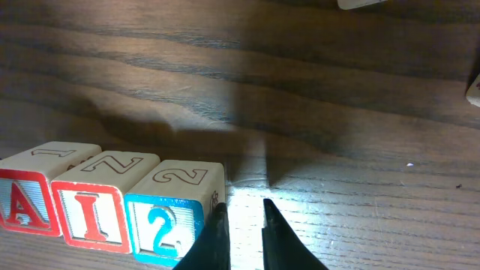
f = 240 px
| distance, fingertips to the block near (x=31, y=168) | 8.2 cm |
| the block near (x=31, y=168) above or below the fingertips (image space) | above |
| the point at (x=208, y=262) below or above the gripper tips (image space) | below |
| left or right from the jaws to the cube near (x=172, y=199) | left |
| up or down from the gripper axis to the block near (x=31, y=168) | up |
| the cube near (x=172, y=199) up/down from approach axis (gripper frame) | up: 1.7 cm |
